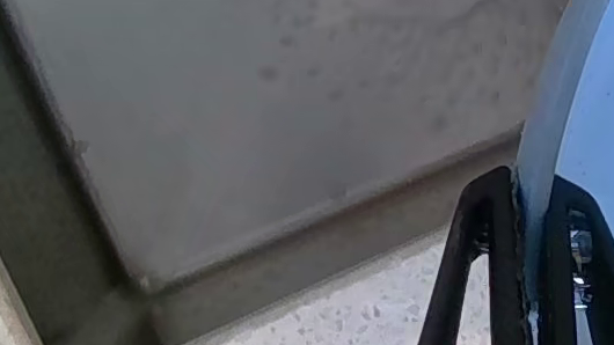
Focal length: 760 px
Is the sink at (187, 71) out past 100 centimeters from the camera?
A. Yes B. No

B

Is distance camera to the spot at pixel (276, 190) smaller than 30 centimeters?
A. Yes B. No

B

Tell me the distance from the camera to the spot at pixel (129, 35).
A. 78.3 centimeters B. 182.8 centimeters C. 119.6 centimeters D. 51.2 centimeters

D

Estimate depth: the spot at pixel (95, 116).
A. 104.9 centimeters B. 452.4 centimeters C. 50.5 centimeters D. 217.8 centimeters

C

